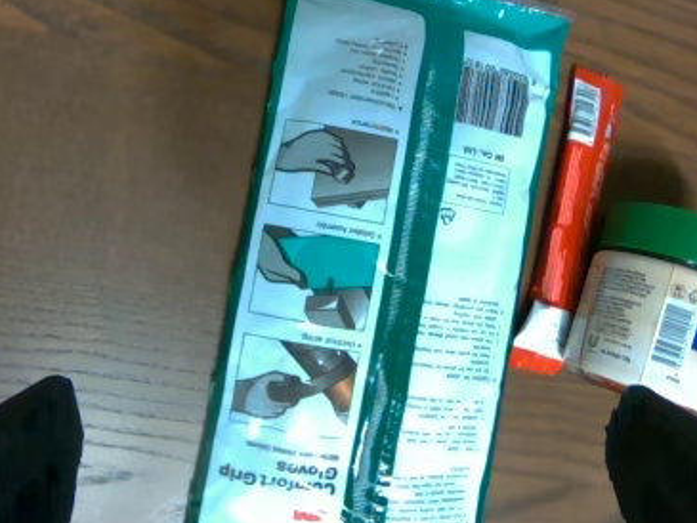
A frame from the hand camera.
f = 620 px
Question: Suppose someone nudged the green lid farther from the gripper. In the camera's view, would it shift right or left?
Answer: right

Question: If a hook dragged the barcode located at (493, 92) horizontally until it reached the nearer side edge of the picture, would it move left or right?
Answer: right

Question: Does the barcode come before or after the image centre in a left-to-right scan?
Answer: after

Question: Of the two upright gridlines in a rule-of-thirds overlay, which one, right or left, is more distant from the green lid?
Answer: left

